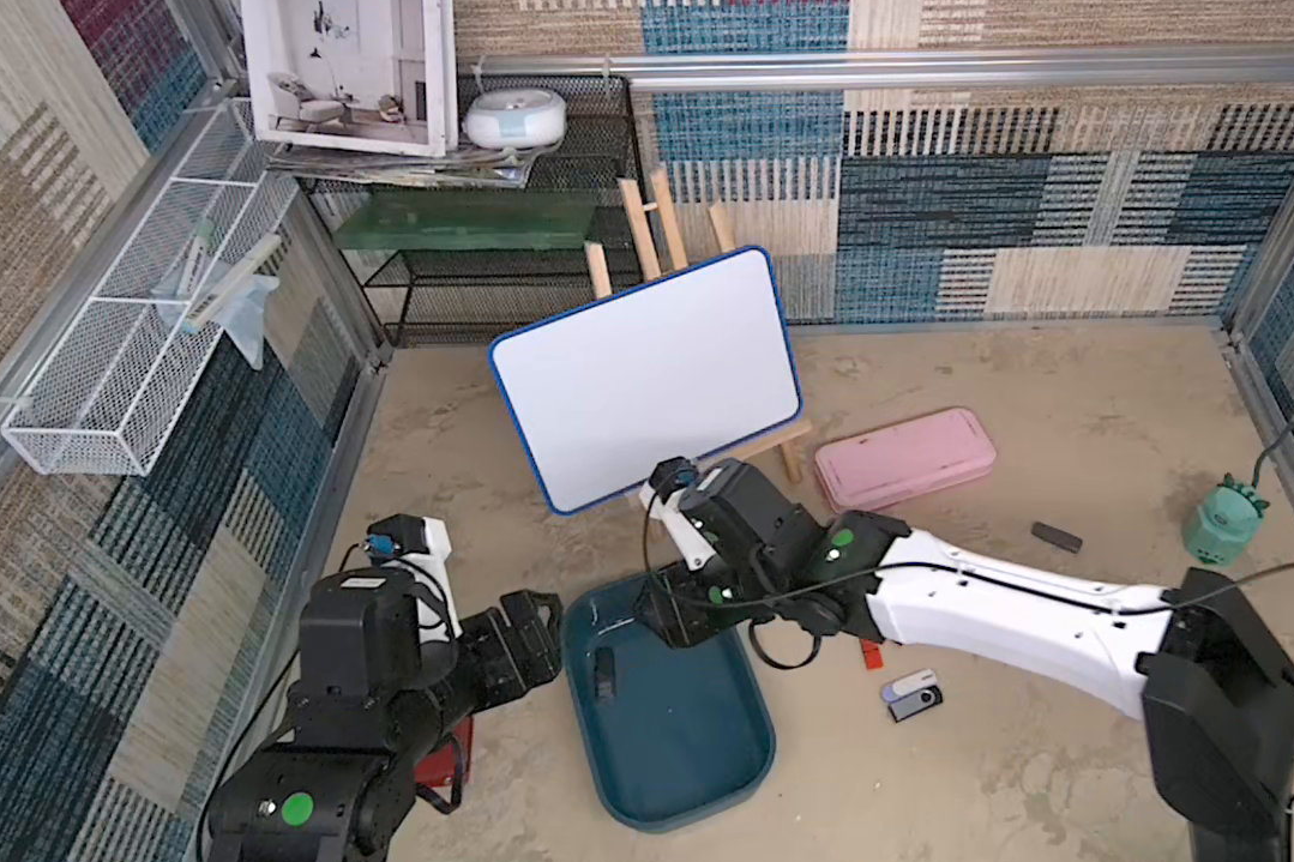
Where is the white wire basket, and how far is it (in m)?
(106, 397), 0.715 m
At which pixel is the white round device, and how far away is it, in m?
(507, 116), 0.888 m
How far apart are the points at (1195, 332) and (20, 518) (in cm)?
128.6
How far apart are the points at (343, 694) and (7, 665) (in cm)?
37.9
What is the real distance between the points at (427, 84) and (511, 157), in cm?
11.3
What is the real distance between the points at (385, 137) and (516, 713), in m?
0.57
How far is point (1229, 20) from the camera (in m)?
0.95
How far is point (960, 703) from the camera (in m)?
0.90
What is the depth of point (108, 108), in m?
0.79
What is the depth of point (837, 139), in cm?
105.9
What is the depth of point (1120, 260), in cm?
119.9
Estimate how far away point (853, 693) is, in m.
0.92
